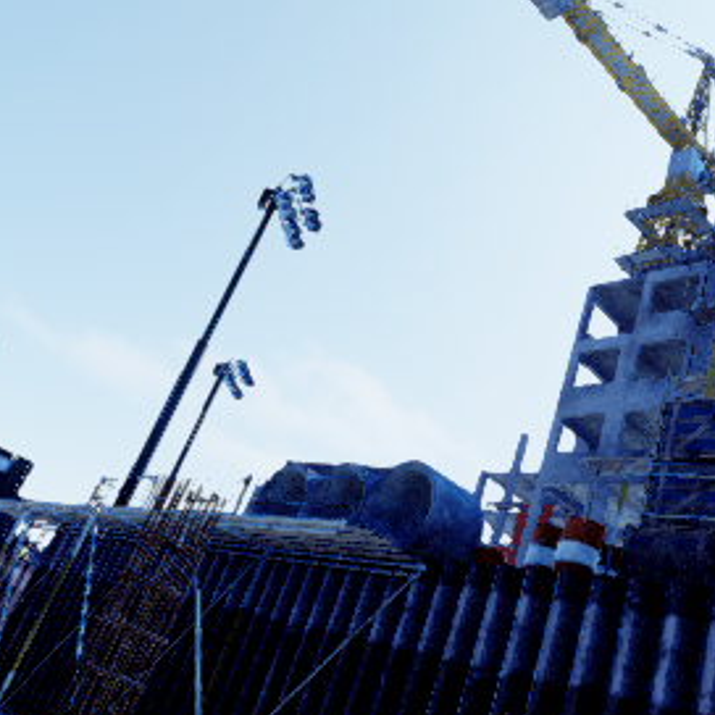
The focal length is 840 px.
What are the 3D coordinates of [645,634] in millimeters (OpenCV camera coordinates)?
(3073, 2893, 8861)

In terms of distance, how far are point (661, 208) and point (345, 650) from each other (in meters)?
58.2

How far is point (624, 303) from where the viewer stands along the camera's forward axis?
49.0 meters

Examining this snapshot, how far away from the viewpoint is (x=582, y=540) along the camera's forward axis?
10.9 meters

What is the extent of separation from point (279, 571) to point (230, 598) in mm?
1220

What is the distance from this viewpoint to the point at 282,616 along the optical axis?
13.8 metres

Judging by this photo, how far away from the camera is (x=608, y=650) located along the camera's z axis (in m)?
9.16

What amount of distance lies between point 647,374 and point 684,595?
40.9 metres

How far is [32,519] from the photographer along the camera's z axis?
77.4ft

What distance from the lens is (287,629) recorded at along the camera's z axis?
13.4 metres

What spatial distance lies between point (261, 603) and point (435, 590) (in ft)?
12.5

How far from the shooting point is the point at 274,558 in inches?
567

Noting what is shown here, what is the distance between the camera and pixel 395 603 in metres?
12.0

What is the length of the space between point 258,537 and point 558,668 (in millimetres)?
6019

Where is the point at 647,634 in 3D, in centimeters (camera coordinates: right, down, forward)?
(310, 289, 886)

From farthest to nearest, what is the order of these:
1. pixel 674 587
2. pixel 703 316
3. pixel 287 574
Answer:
pixel 703 316 → pixel 287 574 → pixel 674 587

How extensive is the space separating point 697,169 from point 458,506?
2471 inches

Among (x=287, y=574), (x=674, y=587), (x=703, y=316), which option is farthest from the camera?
(x=703, y=316)

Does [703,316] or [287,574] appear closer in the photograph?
[287,574]

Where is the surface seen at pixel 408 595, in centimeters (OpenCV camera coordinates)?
(77, 320, 1174)

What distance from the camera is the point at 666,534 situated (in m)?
10.0

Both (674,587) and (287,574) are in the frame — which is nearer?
(674,587)
